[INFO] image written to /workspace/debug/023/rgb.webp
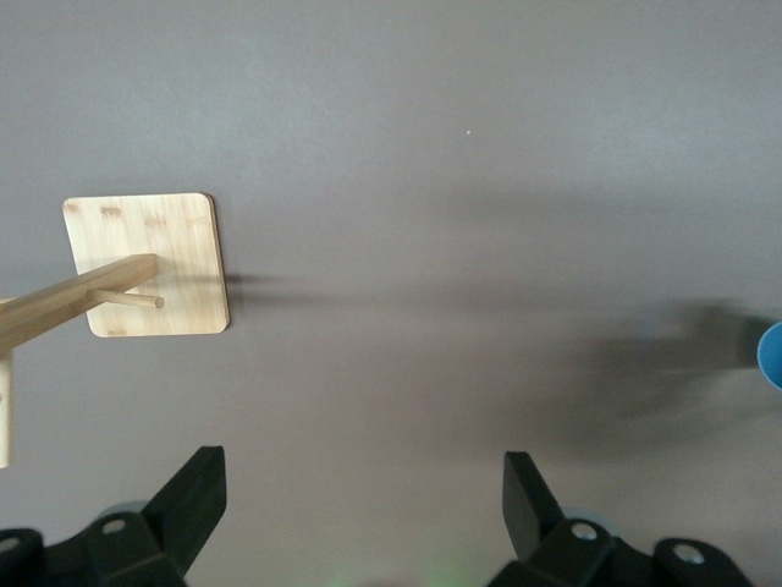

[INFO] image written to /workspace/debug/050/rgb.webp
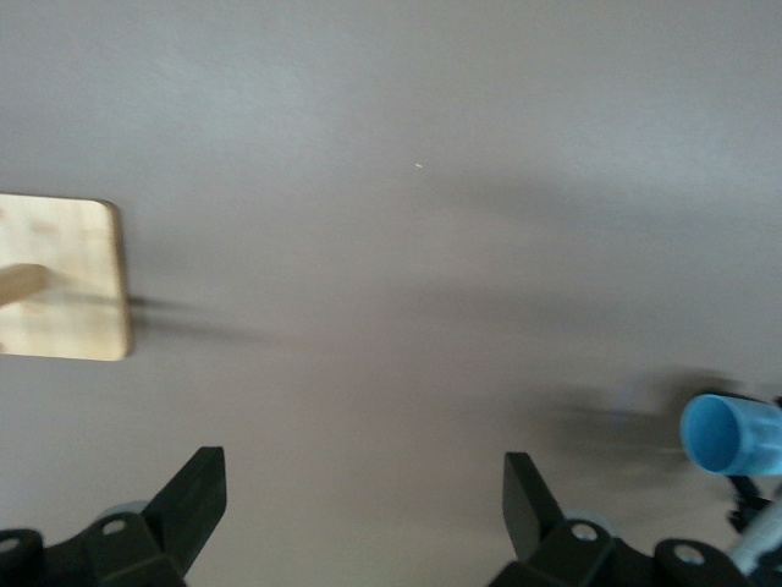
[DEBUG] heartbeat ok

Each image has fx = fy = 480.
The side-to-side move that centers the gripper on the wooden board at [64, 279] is 30.6 centimeters left.
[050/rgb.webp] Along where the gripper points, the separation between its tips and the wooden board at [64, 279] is 28.9 centimeters.
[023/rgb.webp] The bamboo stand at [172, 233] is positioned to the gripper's left.
